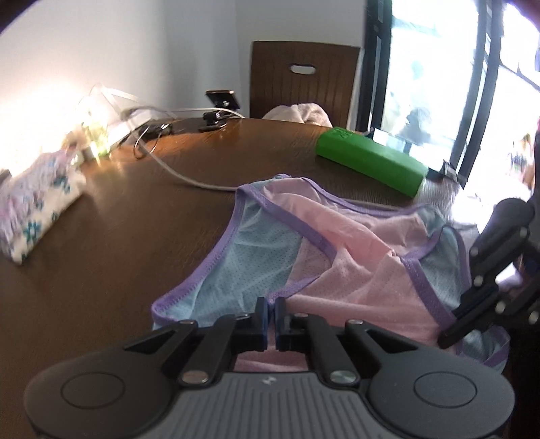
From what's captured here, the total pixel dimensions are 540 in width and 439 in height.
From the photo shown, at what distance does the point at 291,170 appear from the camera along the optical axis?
1.043ft

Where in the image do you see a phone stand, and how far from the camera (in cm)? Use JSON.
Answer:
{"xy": [221, 101], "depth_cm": 45.6}

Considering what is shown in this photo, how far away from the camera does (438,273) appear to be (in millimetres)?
192

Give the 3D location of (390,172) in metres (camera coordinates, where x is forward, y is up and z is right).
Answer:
(0.287, 0.093, 0.152)

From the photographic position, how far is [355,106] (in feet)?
3.394

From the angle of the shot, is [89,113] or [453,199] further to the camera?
[89,113]

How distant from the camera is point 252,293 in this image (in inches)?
7.31

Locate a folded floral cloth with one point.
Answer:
[39, 205]

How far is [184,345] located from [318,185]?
0.254 meters

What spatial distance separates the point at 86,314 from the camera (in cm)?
17.1

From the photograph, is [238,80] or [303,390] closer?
[303,390]

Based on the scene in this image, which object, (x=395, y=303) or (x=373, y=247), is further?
(x=373, y=247)

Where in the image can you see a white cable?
[176, 176]

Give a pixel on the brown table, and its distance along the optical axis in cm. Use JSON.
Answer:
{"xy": [118, 253], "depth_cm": 22.1}

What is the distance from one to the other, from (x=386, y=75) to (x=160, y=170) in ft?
3.676

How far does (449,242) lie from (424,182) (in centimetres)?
13.7

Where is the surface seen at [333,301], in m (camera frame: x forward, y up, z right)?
(0.159, -0.037, 0.040)

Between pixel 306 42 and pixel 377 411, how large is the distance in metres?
0.954

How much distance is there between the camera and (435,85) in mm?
850

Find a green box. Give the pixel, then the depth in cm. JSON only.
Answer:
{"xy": [371, 162], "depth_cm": 30.1}

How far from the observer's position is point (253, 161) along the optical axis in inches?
13.36

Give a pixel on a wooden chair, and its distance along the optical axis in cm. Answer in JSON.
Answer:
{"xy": [303, 78], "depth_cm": 72.8}

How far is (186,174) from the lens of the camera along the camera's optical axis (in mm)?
321
